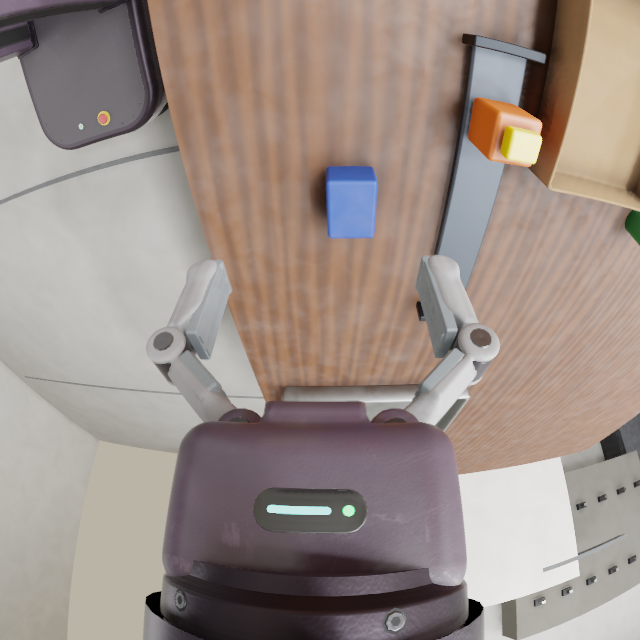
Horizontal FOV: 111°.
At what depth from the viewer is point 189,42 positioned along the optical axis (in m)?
0.212

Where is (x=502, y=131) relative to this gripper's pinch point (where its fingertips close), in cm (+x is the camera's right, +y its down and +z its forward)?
(15.0, -13.7, 9.5)

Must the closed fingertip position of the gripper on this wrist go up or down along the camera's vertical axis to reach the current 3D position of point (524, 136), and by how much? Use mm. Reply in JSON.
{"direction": "up", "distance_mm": 128}

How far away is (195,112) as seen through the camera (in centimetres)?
26.9

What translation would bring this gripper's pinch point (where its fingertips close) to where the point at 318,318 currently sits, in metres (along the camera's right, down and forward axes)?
(-0.003, 0.016, 0.392)

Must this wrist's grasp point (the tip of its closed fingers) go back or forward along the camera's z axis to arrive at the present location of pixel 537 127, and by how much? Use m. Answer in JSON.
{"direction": "forward", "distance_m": 0.085}

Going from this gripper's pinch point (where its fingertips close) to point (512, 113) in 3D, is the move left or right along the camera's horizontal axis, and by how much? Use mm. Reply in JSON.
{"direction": "right", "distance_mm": 157}

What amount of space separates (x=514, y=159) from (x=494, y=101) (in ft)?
0.230

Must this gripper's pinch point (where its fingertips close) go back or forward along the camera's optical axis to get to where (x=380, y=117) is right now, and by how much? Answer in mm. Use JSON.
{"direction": "forward", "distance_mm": 158}

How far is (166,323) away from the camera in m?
1.895

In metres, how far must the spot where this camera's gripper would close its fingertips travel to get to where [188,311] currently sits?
0.049

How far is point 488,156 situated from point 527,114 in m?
0.058

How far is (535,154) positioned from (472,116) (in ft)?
0.249

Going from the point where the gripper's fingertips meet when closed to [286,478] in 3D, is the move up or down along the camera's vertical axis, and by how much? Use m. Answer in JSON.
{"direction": "down", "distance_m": 0.046}

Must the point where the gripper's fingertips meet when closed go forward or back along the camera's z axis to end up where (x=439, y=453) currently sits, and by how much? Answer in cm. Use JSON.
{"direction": "back", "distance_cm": 6.4}

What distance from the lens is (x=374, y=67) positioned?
237mm

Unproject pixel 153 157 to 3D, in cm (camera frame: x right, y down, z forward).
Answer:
(-66.0, -64.4, 108.9)

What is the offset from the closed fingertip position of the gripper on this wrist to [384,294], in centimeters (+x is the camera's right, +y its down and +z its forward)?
(9.1, -1.8, 34.8)

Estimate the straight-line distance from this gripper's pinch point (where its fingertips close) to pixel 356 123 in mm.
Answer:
241

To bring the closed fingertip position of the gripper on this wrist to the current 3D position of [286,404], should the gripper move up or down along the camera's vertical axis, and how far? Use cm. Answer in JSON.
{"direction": "down", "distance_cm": 3.6}
